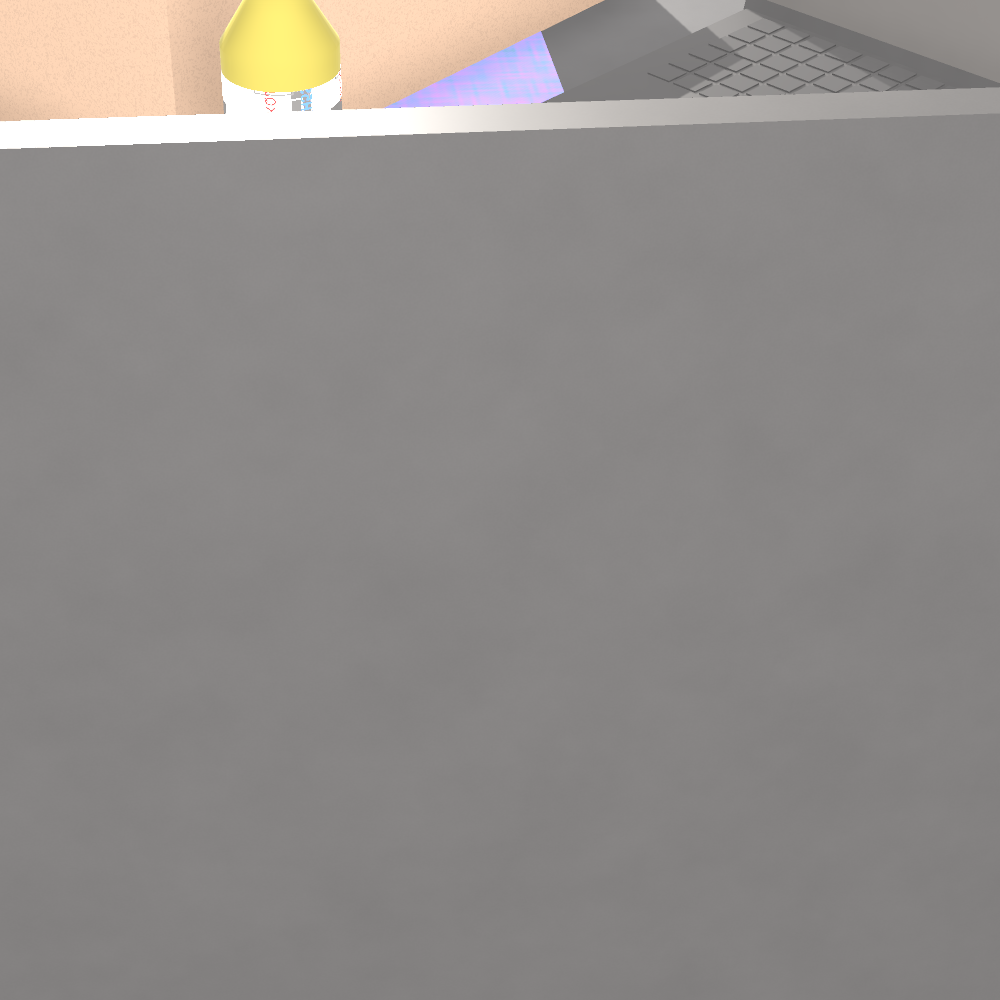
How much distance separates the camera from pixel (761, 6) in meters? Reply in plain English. 1.195 m.
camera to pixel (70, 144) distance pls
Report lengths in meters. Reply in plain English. 0.629 m from the camera.
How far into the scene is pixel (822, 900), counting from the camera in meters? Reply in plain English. Roughly 0.899 m.
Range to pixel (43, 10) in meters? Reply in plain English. Roughly 1.011 m from the viewpoint.
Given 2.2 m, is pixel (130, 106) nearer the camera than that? yes
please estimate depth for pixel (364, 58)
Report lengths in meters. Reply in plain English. About 1.077 m.
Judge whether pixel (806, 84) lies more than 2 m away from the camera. no
